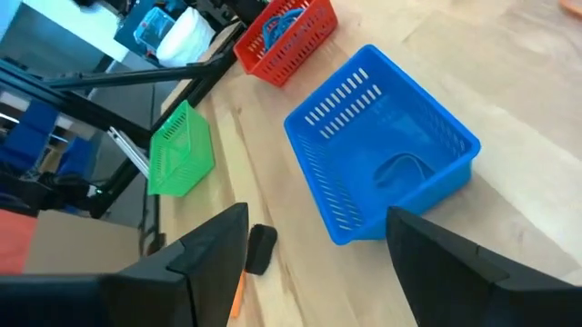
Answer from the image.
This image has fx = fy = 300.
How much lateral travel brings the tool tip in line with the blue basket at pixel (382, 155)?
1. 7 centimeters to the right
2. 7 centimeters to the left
1. 7 centimeters to the right
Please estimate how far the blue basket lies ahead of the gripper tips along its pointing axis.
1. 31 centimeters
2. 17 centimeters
2. 17 centimeters
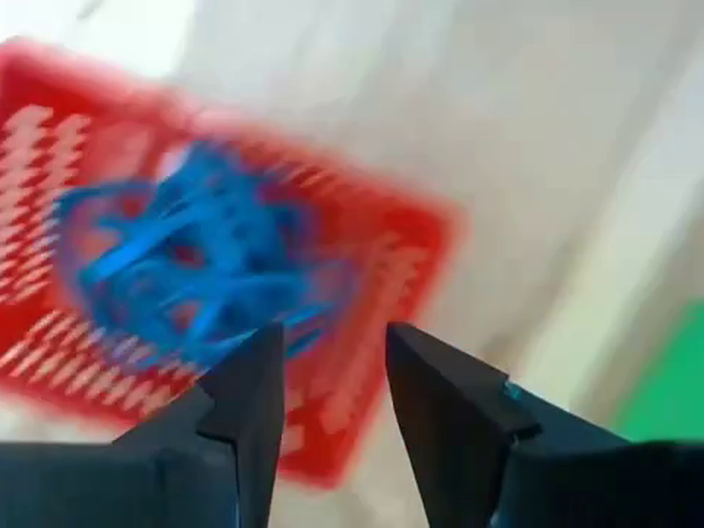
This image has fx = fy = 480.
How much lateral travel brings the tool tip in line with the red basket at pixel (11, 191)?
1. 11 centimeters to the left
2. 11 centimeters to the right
1. 11 centimeters to the left
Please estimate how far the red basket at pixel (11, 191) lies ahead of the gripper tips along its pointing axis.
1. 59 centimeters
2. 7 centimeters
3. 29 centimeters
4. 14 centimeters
2. 7 centimeters
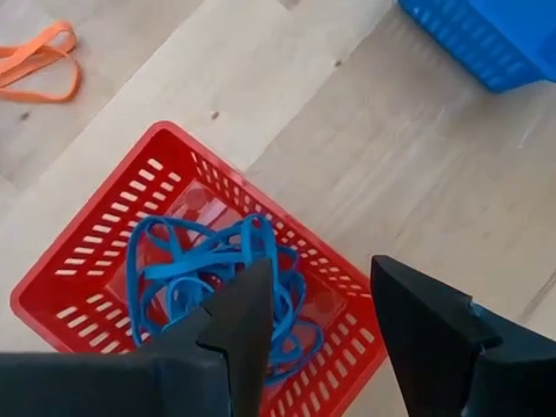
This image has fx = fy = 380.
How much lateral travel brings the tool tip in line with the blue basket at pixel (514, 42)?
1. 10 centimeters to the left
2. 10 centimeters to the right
2. 10 centimeters to the right
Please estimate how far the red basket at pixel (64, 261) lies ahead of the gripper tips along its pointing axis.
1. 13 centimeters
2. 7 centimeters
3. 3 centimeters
2. 7 centimeters
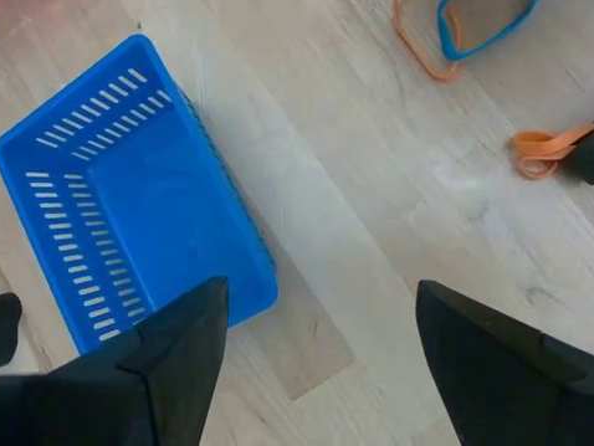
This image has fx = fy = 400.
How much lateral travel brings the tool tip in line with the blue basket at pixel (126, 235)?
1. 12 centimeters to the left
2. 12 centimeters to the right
1. 12 centimeters to the left
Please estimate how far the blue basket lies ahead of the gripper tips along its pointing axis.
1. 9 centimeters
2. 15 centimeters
2. 15 centimeters
